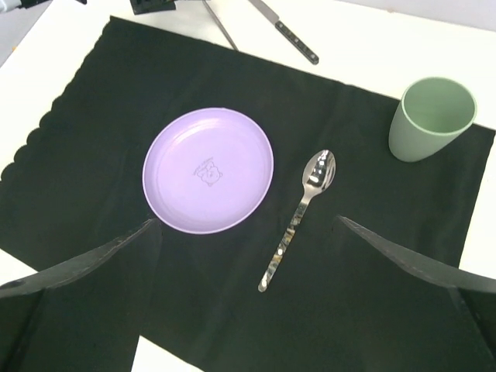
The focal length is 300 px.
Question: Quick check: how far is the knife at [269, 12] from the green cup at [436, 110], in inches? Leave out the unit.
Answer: 13.9

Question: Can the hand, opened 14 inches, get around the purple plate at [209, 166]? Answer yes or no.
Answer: yes

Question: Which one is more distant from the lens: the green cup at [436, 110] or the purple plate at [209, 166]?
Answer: purple plate

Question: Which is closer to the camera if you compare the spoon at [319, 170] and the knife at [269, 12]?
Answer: spoon

